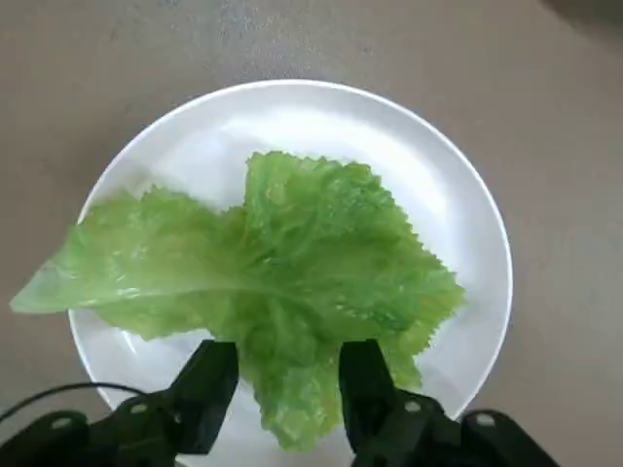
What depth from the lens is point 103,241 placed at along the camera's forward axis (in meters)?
0.14

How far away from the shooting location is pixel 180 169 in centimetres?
15.1

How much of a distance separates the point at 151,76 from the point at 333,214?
91mm

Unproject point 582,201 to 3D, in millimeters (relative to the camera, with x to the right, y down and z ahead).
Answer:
(122, -16, 169)

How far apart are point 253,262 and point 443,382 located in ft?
0.36

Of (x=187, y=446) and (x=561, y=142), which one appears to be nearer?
(x=187, y=446)

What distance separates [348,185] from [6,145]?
140 millimetres

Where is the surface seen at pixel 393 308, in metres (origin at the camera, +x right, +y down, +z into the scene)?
(0.034, 0.031, 0.162)

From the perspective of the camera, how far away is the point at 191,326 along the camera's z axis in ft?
0.53

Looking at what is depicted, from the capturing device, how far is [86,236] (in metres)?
0.14

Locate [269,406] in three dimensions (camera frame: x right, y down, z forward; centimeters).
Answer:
(-2.0, 7.4, 16.4)

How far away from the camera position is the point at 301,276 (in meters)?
0.15

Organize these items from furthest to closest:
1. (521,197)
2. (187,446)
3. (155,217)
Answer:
(521,197), (155,217), (187,446)

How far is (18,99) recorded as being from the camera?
148 millimetres

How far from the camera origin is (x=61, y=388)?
0.18m

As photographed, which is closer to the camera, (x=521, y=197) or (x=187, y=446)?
(x=187, y=446)

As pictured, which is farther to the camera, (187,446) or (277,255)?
(277,255)

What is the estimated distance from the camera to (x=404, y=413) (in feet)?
0.32

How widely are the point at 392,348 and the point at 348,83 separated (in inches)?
4.51

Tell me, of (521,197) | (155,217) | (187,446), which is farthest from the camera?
(521,197)

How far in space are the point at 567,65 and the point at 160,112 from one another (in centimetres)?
16.7

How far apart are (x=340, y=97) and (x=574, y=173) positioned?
111mm

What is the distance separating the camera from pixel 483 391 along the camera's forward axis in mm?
196
